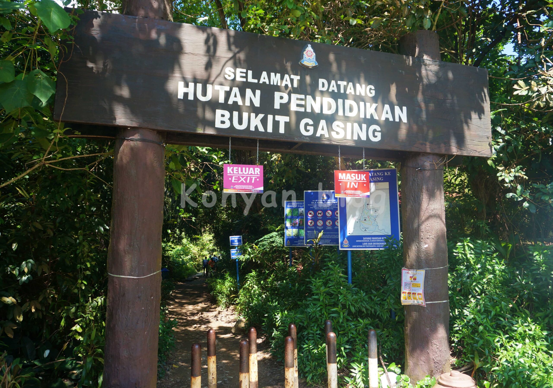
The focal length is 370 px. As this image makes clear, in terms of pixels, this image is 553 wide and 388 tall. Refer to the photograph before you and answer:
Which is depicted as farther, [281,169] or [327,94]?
[281,169]

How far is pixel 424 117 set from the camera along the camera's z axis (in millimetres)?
4340

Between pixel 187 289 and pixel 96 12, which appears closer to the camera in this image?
pixel 96 12

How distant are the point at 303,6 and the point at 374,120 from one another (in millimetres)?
1992

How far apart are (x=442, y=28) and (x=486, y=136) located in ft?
7.15

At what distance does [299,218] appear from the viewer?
760 centimetres

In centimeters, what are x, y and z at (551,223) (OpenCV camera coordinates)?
(459, 49, 618)

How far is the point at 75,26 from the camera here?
11.3ft

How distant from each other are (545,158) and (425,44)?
288 centimetres

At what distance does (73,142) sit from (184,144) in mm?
2049

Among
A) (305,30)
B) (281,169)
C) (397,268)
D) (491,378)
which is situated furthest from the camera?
(281,169)

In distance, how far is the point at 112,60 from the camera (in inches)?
139

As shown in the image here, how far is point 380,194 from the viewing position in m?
5.45

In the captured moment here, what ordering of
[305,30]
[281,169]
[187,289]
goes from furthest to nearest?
[187,289]
[281,169]
[305,30]

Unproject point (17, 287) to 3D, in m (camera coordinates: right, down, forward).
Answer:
(-2.93, 1.06, 4.19)

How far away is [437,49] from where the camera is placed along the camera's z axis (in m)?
4.62

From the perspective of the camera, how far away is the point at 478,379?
4.29m

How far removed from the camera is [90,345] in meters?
4.16

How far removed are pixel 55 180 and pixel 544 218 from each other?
7.38 m

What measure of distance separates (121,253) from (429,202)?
11.1 feet

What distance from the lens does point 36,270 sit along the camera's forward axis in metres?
4.18

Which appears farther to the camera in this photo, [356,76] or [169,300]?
[169,300]

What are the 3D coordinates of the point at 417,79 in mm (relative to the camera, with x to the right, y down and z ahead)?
(1661, -1352, 4383)
